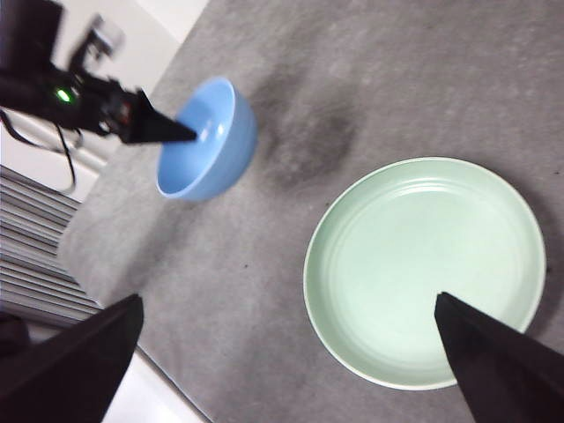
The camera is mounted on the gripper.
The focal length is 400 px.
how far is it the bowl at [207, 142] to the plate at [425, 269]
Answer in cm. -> 27.3 cm
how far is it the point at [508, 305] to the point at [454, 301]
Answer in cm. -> 22.5 cm
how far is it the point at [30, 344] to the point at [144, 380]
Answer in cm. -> 13.2 cm
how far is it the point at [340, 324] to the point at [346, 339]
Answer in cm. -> 1.4 cm
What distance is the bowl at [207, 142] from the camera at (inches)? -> 18.0 in
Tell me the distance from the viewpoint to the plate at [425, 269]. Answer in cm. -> 34.1 cm
